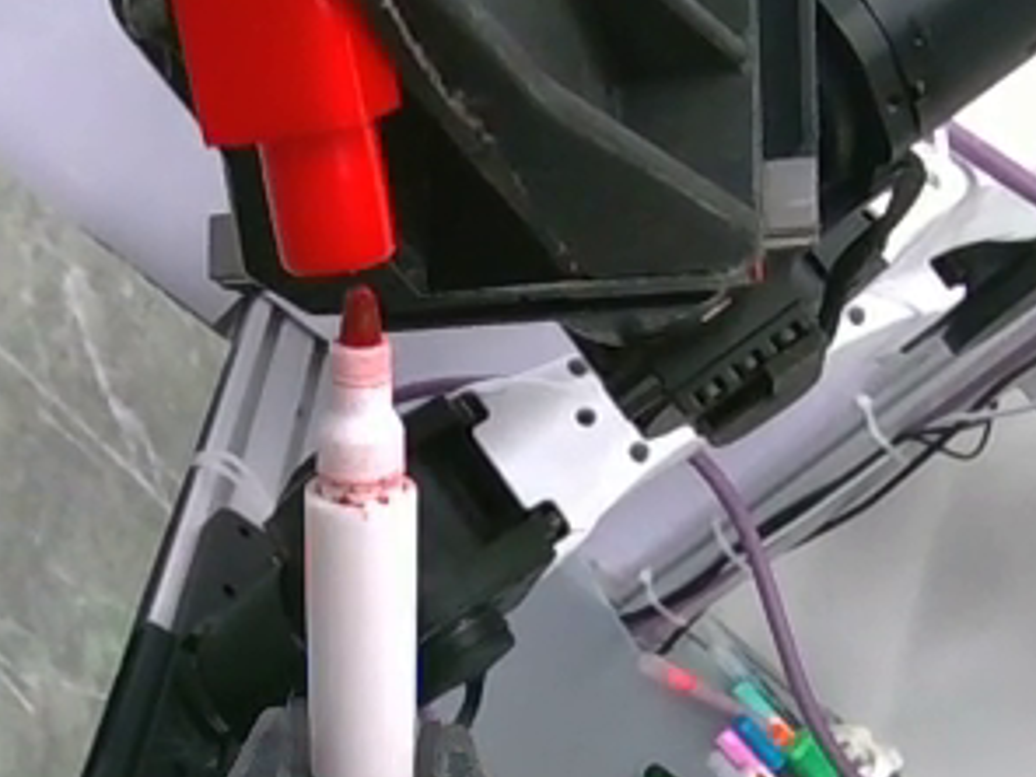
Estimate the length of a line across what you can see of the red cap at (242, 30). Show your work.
Real span ≈ 1.2 cm
Opposite edges: (179, 43), (357, 7)
Span in the image = √((357 - 179)² + (43 - 7)²) = 182 px
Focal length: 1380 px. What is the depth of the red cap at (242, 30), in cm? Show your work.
Depth = focal length × real span / span in the image = 1380 × 1.2 / 182 = 9.1 cm
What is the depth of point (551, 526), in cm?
44.5
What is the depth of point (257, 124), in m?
0.10
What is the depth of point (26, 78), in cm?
67.2
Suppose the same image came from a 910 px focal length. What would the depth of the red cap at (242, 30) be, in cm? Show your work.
Depth = focal length × real span / span in the image = 910 × 1.2 / 182 = 6.0 cm
